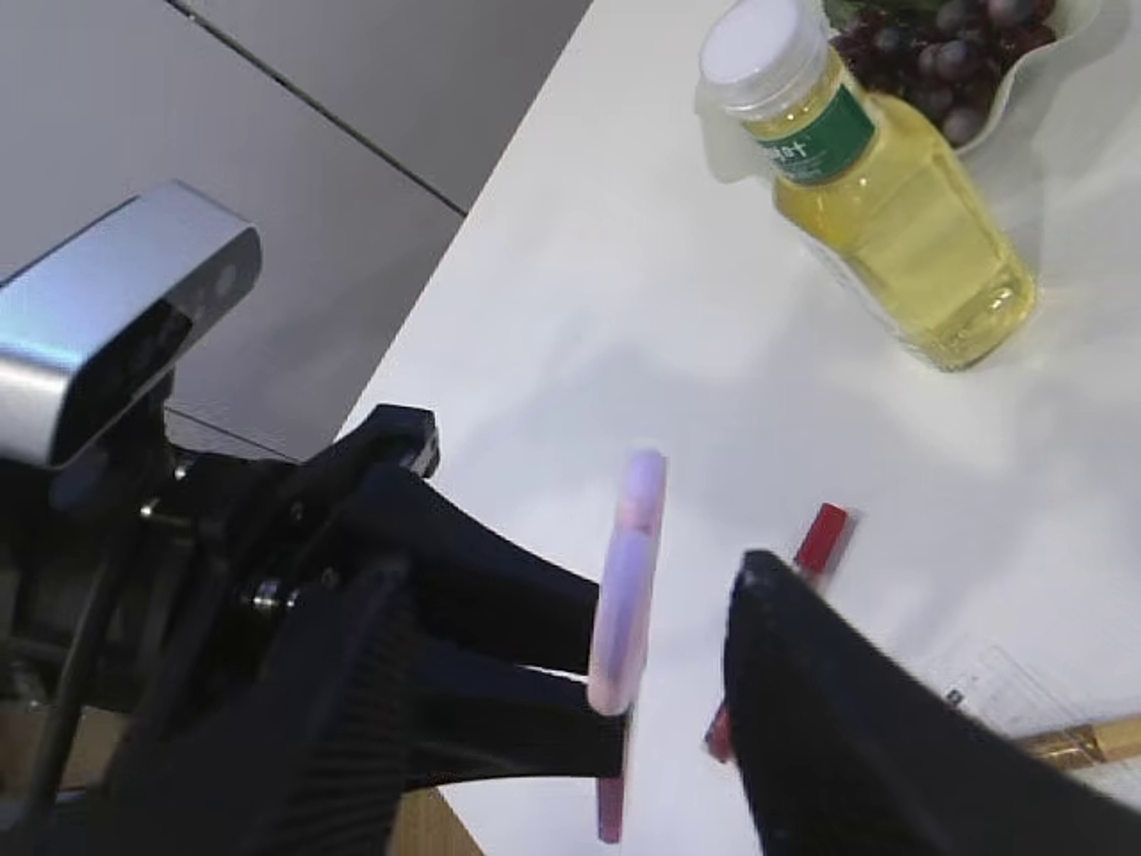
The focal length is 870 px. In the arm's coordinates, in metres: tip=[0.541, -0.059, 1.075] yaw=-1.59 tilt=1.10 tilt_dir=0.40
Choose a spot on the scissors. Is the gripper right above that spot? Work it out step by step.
Scissors: pixel (626, 573)
Where the gripper would land: (1059, 773)
Offset right in the picture ≈ -0.008 m
Offset up in the picture ≈ 0.010 m
Picture right, in the arm's axes = (cos(yaw), sin(yaw)) = (cos(-1.59), sin(-1.59)) = (-0.019, -1.000)
Picture up, in the arm's axes = (-sin(yaw), cos(yaw)) = (1.000, -0.019)
Move = offset right × picture right + offset up × picture up = -0.008 × (-0.019, -1.000) + 0.010 × (1.000, -0.019) = (0.010, 0.008) m
Goal = tip + move = (0.541, -0.059) + (0.010, 0.008) = (0.551, -0.051) m
Distance to move = √(0.010² + 0.008²) = 0.013 m
Lined up (within 0.02 m)? 0.013 < 0.02, so yes
